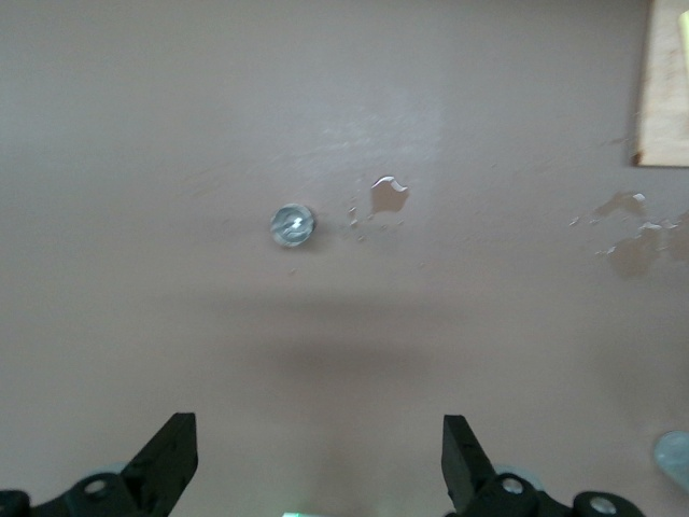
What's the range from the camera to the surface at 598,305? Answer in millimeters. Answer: About 628 mm from the camera.
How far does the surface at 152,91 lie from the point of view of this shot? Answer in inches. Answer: Looks like 23.1 in.
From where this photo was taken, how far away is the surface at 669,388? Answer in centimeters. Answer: About 64.7 cm from the camera.
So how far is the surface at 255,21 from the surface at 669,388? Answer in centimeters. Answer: Straight line: 82.7 cm.
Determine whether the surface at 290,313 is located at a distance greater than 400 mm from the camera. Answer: yes
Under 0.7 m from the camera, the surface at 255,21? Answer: yes
